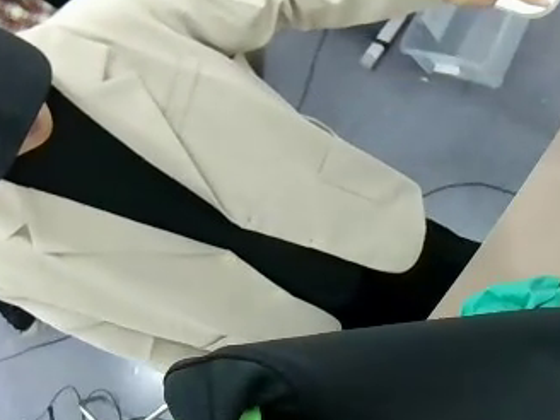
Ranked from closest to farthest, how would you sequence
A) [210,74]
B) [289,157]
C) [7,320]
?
[210,74] < [289,157] < [7,320]

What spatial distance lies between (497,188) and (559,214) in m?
1.095

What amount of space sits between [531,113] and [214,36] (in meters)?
1.488

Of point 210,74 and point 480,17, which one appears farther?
point 480,17

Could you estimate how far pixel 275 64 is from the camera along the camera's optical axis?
8.951ft

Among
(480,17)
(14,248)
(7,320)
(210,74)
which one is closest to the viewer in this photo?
(14,248)

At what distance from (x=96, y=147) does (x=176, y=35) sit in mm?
171

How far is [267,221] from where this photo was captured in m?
0.748

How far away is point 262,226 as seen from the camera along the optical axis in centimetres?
74.5

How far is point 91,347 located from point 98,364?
0.354 feet

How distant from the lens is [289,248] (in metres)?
0.782

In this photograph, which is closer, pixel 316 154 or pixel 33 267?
pixel 33 267

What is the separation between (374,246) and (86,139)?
43.5 cm

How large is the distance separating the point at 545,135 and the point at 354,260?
4.249 ft

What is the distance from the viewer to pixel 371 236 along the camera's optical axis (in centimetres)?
86.5

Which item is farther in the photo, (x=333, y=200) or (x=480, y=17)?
(x=480, y=17)

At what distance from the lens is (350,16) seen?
2.564 ft

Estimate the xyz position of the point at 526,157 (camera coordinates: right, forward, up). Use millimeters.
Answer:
(785, 1863, 171)

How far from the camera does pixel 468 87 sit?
2098 millimetres

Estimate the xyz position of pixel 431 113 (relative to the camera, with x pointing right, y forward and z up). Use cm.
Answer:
(53.9, 215.3, 34.6)

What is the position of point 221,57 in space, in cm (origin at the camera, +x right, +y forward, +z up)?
(-7.0, 73.4, 18.6)

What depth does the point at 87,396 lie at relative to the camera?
2.613 metres

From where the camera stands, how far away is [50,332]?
294.5cm
